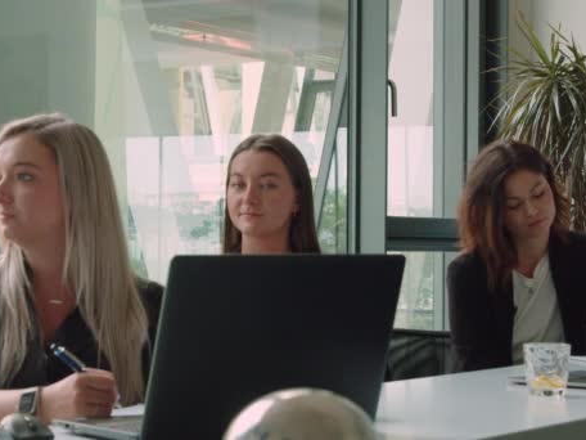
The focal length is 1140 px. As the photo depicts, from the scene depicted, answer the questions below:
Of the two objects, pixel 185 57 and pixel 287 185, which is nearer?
pixel 287 185

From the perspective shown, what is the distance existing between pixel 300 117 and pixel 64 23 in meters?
1.22

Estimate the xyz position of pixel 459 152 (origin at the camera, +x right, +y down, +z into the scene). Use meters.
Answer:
(0.82, -0.33, 5.58)

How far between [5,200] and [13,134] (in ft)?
0.58

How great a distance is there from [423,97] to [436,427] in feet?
12.0

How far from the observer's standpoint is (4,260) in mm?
2287

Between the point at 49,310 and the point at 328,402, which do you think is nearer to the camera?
the point at 328,402

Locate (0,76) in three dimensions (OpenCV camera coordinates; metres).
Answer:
(-0.85, -0.42, 3.33)

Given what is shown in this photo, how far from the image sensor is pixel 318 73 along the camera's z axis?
4554mm

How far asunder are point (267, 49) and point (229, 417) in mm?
2951

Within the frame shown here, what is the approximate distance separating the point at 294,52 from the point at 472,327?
1758 mm

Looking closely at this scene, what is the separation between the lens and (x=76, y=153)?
2287 millimetres

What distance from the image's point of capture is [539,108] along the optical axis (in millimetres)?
4923

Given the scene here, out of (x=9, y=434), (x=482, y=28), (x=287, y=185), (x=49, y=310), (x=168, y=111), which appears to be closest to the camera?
(x=9, y=434)

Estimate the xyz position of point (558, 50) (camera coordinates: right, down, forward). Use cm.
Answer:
(117, -74, 498)

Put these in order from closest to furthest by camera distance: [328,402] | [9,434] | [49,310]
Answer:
[328,402] < [9,434] < [49,310]

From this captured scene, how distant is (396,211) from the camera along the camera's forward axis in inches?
199

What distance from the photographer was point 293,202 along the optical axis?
289 centimetres

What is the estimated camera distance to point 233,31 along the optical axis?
4159 mm

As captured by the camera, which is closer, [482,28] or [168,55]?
[168,55]

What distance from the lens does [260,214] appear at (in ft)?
9.21

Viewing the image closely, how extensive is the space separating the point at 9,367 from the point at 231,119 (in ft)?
6.60

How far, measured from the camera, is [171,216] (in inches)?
150
